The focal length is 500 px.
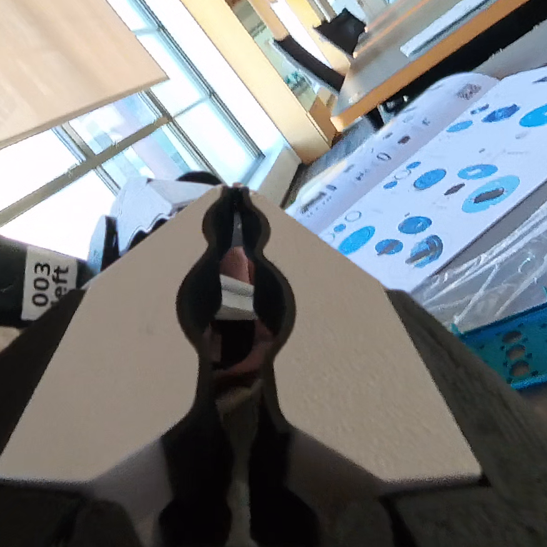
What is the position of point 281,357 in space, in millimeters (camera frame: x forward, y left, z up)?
(82, -1, -13)

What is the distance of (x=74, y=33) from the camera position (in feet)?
9.808

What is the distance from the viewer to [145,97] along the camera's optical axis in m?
3.865

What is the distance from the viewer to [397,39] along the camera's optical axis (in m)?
1.552

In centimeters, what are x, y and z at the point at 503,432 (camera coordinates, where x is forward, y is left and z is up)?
(7.3, -3.1, -2.2)

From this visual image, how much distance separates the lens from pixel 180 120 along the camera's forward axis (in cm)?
423.9

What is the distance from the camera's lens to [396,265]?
36.2 centimetres

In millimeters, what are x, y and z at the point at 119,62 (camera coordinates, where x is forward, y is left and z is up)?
(3264, 1063, 1431)

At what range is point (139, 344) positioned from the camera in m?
0.083

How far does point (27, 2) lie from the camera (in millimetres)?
2746

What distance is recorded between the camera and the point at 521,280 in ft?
0.841

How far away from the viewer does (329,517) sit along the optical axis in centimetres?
7.5
